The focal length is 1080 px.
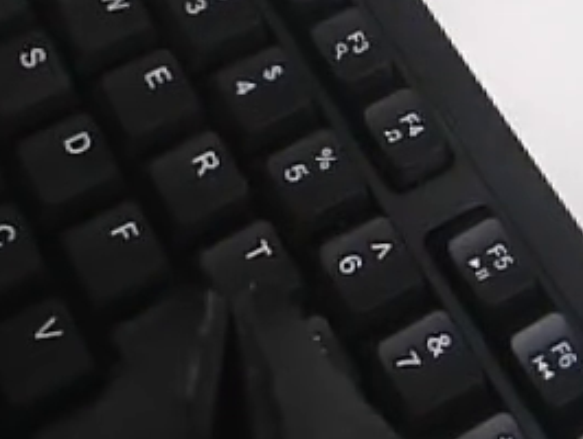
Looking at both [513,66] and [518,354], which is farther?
[513,66]

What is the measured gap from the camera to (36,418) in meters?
0.178

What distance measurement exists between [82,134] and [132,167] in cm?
1.1

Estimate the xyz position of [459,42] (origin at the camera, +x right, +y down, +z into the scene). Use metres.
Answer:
(0.036, -0.038, 0.233)

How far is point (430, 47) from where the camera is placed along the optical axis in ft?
0.683

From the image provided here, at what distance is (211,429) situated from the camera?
91mm

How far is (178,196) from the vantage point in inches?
7.49

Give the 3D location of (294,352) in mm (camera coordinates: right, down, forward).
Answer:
(0, 12, 100)

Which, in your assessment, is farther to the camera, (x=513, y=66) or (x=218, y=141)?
(x=513, y=66)

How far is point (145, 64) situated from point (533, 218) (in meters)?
0.076

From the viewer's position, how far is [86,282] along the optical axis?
0.184 meters

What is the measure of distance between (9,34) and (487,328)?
0.102 metres

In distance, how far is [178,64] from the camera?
0.651 feet

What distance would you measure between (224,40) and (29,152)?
1.66 inches

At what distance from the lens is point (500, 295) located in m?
0.192

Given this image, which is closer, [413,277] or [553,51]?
[413,277]

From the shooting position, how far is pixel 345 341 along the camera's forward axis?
0.623 feet

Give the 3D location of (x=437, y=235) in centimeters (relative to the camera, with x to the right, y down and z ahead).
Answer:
(2.6, 0.3, 19.6)

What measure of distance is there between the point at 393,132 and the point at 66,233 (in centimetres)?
6.2

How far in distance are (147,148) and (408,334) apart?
0.056m

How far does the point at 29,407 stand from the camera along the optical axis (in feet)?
0.582
